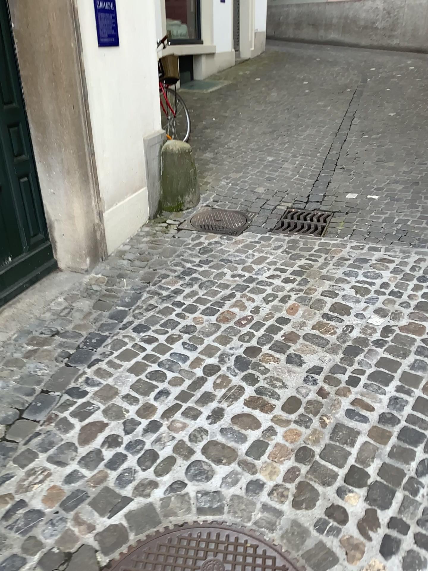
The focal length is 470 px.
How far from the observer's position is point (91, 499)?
5.35 feet

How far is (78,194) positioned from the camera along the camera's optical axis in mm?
3020

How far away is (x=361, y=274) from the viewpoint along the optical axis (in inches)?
118

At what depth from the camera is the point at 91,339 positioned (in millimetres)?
2508

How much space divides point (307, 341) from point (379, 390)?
45cm

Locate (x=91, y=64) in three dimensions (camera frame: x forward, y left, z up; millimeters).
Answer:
(2877, 741, 1306)

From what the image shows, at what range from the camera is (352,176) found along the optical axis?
4.57 meters

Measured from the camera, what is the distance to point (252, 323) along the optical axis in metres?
2.56

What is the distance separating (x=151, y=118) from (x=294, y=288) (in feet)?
5.75

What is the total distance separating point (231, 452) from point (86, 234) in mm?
1888

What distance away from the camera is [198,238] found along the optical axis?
3.64 meters

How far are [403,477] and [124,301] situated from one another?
5.86 ft

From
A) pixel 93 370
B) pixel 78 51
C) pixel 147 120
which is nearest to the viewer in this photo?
pixel 93 370

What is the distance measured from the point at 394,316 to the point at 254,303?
77cm

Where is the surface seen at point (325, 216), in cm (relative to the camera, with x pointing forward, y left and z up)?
(388, -92, 52)

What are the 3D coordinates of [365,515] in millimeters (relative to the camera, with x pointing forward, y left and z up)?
(1542, -498, -770)

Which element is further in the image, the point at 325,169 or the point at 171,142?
the point at 325,169

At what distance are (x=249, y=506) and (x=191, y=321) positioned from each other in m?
1.18

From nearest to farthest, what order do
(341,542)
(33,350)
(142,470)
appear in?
(341,542) < (142,470) < (33,350)

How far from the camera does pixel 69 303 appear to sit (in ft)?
9.31

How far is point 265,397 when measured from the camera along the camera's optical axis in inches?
80.5

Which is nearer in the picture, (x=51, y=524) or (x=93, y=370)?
(x=51, y=524)

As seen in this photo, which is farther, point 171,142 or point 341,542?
point 171,142
